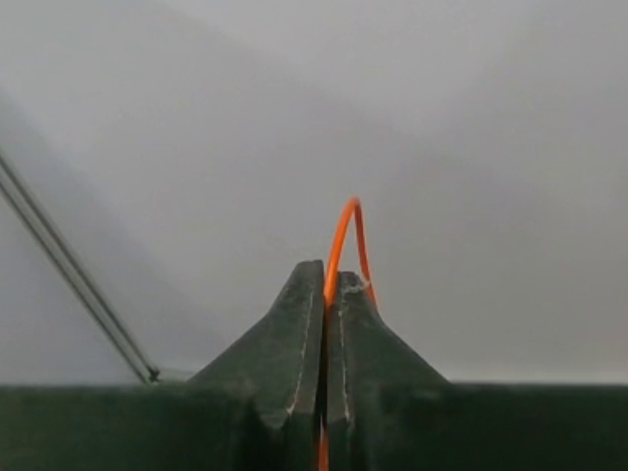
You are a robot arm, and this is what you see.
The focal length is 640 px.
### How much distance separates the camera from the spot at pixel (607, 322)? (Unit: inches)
About 29.4 in.

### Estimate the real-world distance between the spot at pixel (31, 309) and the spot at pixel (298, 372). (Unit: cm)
Estimated: 100.9 cm.

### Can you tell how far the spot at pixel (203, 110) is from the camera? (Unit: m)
0.760 m, roughly.

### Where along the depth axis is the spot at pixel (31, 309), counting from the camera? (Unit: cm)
The camera is 99.5 cm from the spot at pixel (31, 309).

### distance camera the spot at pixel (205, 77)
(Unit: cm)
72.9 cm or so.

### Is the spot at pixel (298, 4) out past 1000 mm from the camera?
no

